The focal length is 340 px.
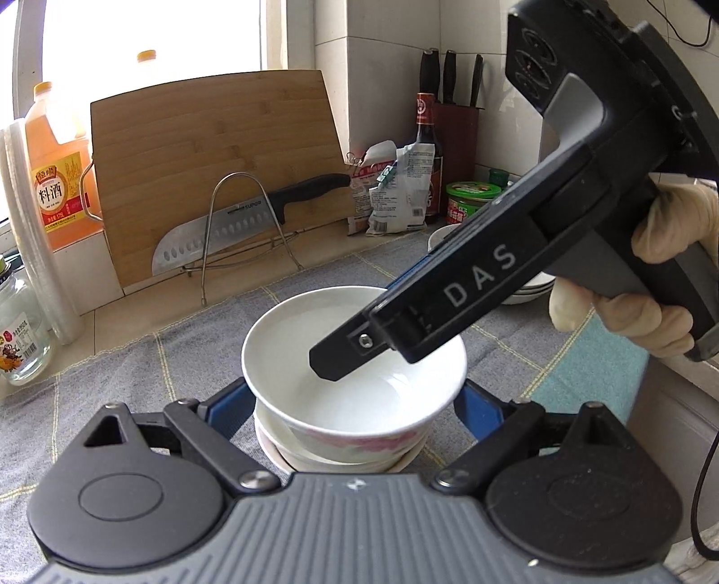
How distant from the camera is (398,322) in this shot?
3.28 inches

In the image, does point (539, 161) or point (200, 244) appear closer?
point (200, 244)

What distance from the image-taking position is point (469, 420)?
116 millimetres

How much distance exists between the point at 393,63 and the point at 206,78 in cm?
35.7

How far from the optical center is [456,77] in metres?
0.560

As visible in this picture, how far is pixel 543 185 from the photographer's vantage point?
0.219 ft

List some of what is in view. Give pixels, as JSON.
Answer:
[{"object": "white bowl", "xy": [352, 382]}]

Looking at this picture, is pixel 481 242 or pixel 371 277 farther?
pixel 371 277

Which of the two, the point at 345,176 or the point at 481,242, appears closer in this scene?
the point at 481,242

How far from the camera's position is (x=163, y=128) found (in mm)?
329

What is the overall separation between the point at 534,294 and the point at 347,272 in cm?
24.2

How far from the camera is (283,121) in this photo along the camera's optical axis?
1.374 ft

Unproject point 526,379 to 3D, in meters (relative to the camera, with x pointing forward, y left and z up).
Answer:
(0.280, -0.160, -0.074)

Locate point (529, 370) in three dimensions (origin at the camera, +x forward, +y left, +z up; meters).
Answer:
(0.289, -0.167, -0.068)

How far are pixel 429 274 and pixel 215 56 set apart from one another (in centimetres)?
67.3

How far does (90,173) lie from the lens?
31.9 cm

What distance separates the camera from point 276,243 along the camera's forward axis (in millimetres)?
535
